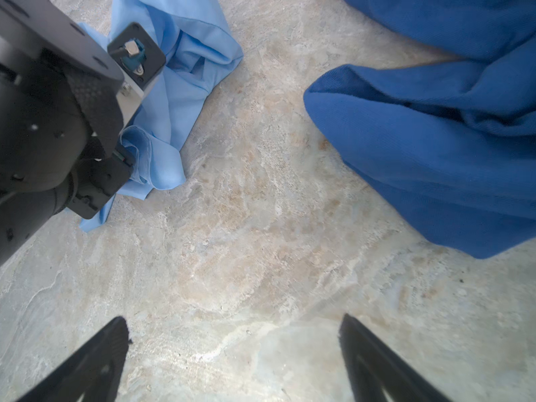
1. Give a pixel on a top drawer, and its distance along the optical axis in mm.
I can't spot any top drawer.
2. Compute the x-y correction (end-effector frame, no approach) needed to point the gripper at the cloth at (180,69). Answer in mm. Reply in plain English.
Needs 63 mm left and 97 mm up to point at the cloth at (180,69).
3. Relative to my fingertips, how far to the side is the dark blue garment at (451,156) in mm? Reply in plain English.
142 mm right.
